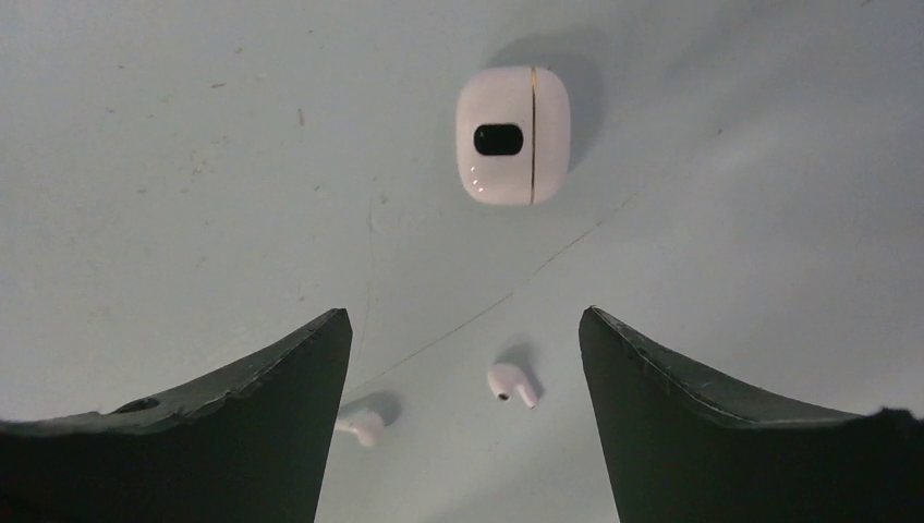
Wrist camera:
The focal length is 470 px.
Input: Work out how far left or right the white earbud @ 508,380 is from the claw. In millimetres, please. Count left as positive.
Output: -21
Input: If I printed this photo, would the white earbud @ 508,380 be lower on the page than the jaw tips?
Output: yes
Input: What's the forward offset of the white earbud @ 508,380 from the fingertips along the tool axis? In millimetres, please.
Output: 17
